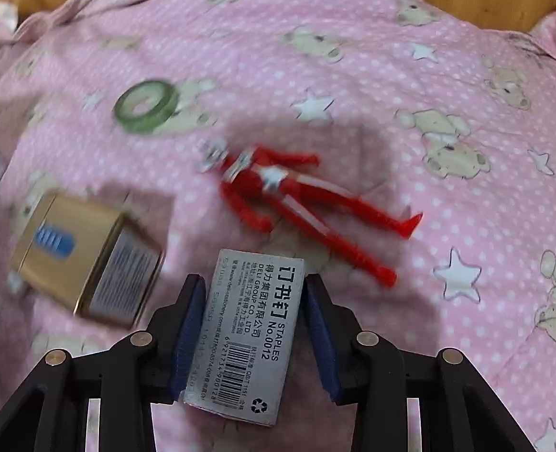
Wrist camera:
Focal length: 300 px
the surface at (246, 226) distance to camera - 0.143 metres
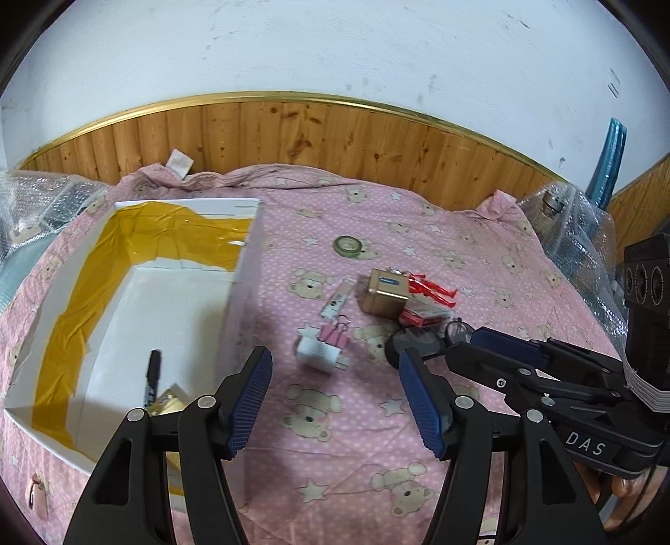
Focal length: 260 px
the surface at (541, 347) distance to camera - 0.128 metres
